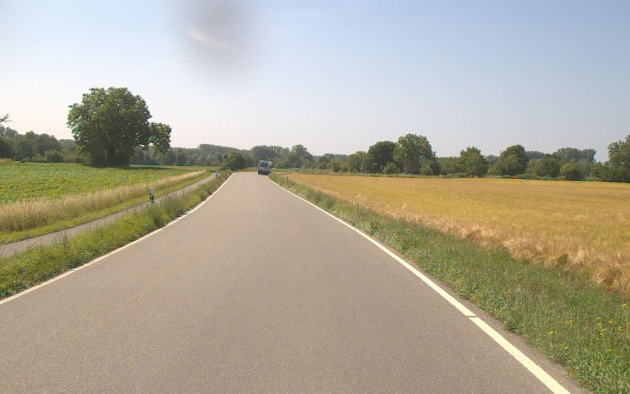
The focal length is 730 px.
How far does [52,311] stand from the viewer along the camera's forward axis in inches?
351

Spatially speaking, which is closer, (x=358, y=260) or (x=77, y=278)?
(x=77, y=278)

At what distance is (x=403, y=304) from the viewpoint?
29.5 ft

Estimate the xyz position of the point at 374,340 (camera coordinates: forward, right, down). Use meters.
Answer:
(7.04, 0.57, 1.31)

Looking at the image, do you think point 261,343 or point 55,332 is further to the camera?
point 55,332

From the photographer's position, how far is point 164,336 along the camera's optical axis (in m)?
7.36

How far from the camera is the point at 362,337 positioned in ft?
23.9

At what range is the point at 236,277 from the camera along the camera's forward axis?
37.7ft

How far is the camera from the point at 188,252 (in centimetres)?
1538

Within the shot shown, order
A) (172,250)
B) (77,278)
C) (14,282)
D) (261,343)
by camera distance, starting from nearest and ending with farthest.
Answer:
(261,343) → (14,282) → (77,278) → (172,250)

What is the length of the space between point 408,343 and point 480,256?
6825 mm

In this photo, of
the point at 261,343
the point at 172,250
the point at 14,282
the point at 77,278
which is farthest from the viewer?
the point at 172,250

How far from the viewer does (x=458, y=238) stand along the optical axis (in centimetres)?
1762

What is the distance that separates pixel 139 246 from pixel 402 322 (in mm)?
10106

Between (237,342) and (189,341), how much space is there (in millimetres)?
450

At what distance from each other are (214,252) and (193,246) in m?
1.53

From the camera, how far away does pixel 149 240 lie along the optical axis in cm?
1822

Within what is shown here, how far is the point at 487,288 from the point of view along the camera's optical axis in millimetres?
9282

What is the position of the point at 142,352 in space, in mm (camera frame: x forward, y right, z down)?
(6765, -1556, 1337)

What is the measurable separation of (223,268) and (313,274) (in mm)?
1790

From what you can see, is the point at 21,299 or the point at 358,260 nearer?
the point at 21,299

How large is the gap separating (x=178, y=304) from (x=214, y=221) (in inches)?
606

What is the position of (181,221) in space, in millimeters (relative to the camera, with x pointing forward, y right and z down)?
(24692, -4462, 784)
